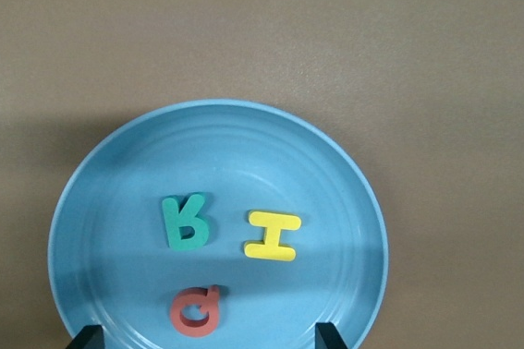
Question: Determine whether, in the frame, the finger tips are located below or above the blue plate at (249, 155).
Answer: Below.

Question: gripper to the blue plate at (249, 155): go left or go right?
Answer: Right.

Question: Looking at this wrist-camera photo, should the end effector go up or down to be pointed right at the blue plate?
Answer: Up.

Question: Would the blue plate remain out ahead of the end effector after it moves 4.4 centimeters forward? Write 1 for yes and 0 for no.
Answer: 1

